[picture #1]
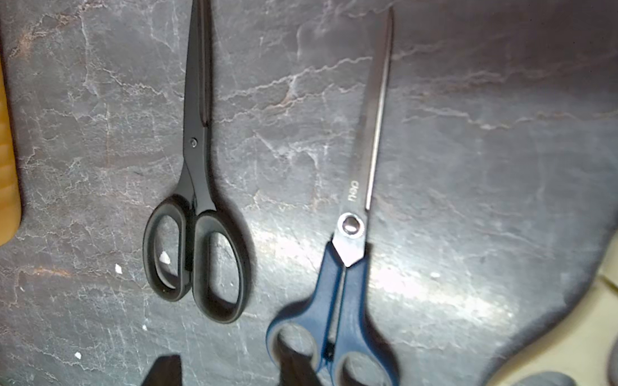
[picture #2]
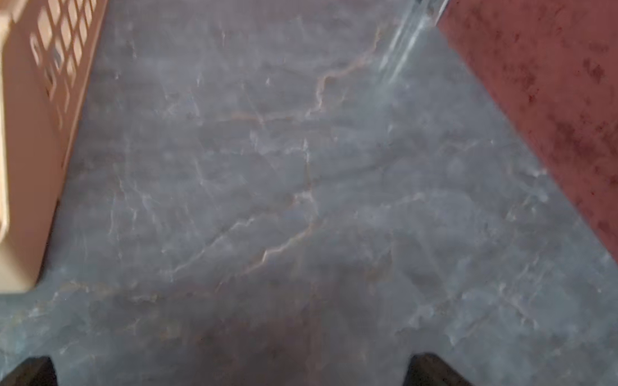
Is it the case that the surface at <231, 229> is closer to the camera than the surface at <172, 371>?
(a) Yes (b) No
(b)
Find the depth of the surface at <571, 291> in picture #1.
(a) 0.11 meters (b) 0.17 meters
(b)
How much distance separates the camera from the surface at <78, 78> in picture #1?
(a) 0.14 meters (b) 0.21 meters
(b)
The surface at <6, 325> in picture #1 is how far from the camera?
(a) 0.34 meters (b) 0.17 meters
(a)
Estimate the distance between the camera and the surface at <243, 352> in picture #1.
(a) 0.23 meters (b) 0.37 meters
(a)
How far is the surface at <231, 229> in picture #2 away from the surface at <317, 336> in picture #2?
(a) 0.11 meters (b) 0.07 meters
(b)
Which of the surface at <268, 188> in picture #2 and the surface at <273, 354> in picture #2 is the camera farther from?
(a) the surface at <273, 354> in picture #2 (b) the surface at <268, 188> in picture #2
(b)
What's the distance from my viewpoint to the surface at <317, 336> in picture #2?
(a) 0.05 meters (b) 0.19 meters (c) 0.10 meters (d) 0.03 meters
(b)
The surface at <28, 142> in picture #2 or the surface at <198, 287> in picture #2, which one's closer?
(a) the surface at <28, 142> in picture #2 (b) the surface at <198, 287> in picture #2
(a)
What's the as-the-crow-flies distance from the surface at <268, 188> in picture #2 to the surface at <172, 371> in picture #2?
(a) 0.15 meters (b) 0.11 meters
(b)
